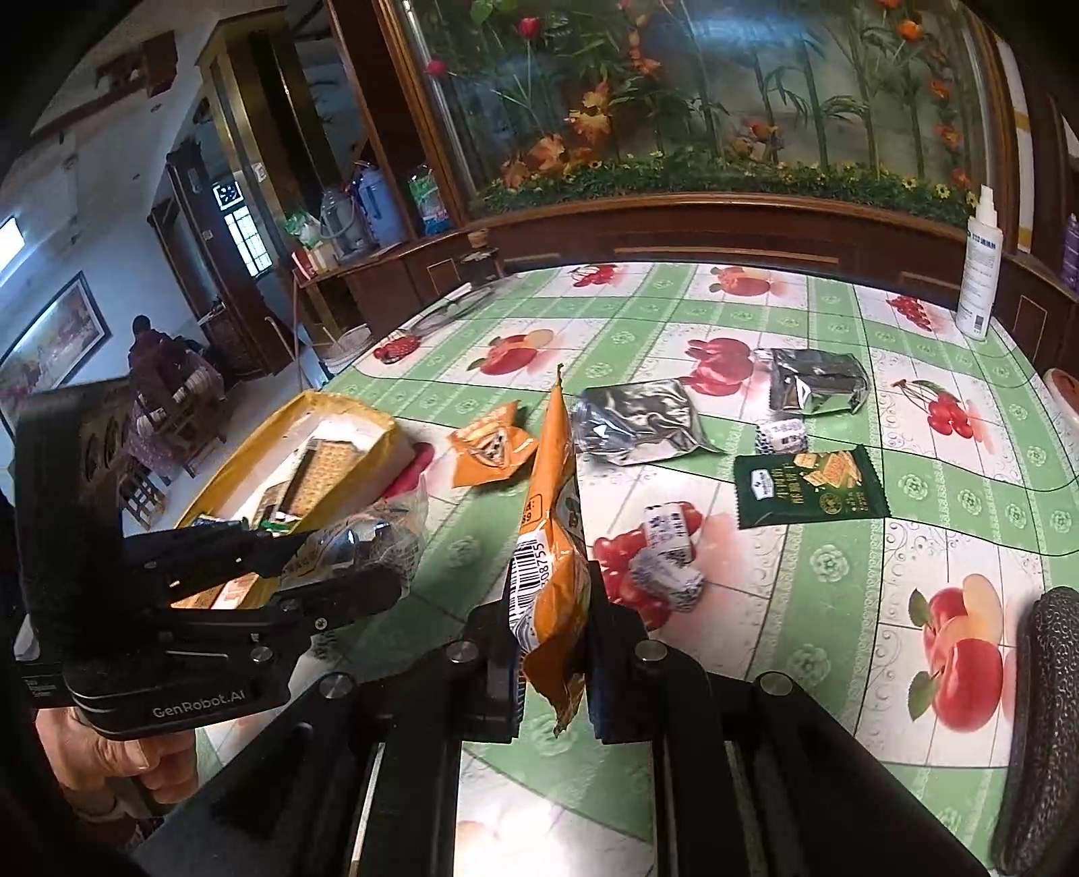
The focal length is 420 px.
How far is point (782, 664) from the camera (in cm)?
15.0
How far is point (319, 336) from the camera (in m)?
2.05
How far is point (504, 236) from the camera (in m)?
1.24
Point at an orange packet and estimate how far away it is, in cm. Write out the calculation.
Position in the image: (492, 448)
Edges: (455, 466), (524, 431)
Apparent span = sqrt((524 - 455)**2 + (466 - 431)**2) = 77 px
Actual span ~ 5.2 cm
Depth = focal length * actual span / apparent span = 420 * 5.2 / 77 = 28.4 cm
